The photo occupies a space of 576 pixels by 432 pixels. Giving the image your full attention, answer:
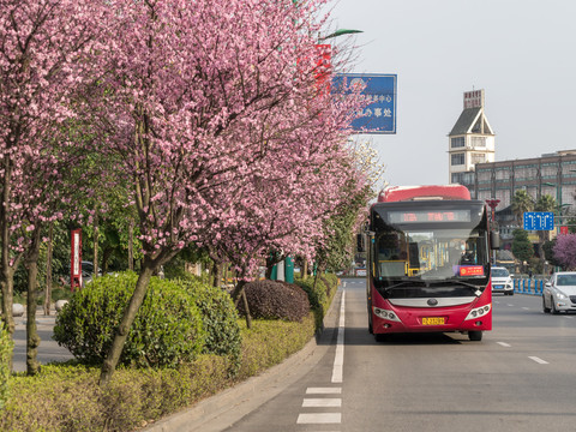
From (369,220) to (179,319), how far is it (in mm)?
12258

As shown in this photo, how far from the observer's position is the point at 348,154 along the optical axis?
29576 millimetres

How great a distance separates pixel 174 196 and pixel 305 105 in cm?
232

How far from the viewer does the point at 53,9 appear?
9761 mm

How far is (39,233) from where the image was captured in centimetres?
1129

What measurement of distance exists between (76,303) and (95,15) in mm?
3221

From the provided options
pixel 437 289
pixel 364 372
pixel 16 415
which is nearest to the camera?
pixel 16 415

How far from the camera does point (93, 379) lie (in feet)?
31.7

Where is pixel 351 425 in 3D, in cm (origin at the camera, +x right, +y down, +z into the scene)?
(65, 216, 1061)

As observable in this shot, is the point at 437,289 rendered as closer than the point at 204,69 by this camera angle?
No

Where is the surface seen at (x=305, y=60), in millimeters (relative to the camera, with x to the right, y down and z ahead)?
(197, -1755, 11652)

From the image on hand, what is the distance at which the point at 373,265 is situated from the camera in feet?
74.5

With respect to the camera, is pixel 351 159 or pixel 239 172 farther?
pixel 351 159

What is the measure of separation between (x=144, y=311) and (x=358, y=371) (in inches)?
249

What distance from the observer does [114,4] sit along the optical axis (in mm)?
10554

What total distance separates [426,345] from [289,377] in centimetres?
771

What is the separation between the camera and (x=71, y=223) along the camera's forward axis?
40813 mm

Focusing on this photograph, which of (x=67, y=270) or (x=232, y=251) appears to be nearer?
(x=232, y=251)

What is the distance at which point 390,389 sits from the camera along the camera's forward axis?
45.7ft

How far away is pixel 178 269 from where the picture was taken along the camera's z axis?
1867 inches

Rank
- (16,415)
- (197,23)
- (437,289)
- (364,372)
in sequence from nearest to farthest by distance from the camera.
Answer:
(16,415) → (197,23) → (364,372) → (437,289)

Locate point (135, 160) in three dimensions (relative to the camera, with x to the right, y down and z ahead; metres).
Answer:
(-1.68, -0.61, 11.42)

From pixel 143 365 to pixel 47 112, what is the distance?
3.03 meters
